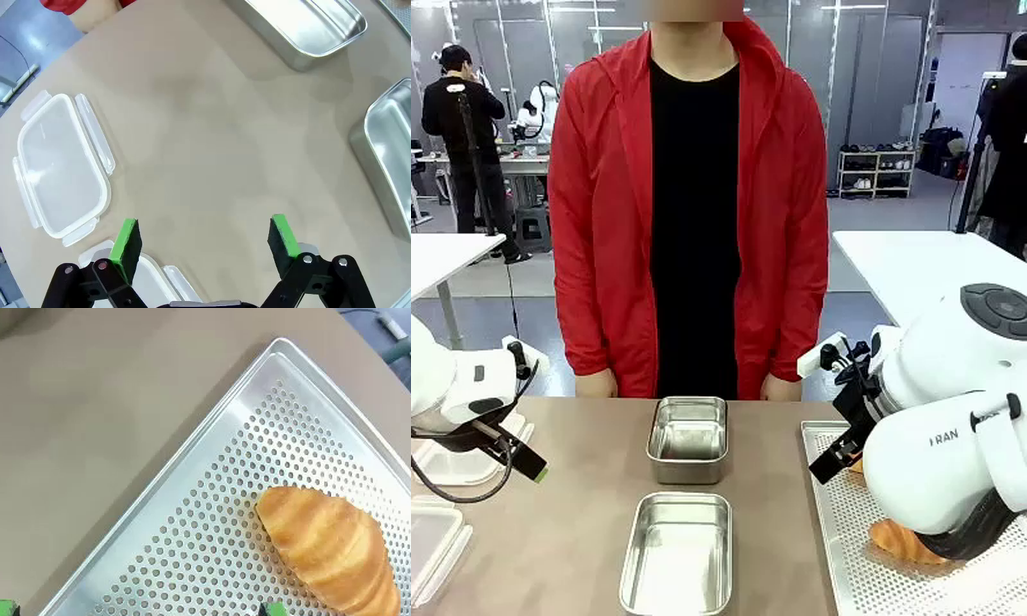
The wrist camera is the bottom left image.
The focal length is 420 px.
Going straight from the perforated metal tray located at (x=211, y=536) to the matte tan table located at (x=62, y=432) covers 4.7 inches.
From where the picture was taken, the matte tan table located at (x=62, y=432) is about 10.1 inches away.
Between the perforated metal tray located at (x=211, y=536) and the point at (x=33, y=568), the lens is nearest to the point at (x=33, y=568).
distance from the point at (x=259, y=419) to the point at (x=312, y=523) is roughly 3.5 inches
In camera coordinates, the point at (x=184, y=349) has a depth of 11.8 inches.
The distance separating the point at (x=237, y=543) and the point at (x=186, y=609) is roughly 2.2 inches.
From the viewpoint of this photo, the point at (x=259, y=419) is 12.1 inches away.
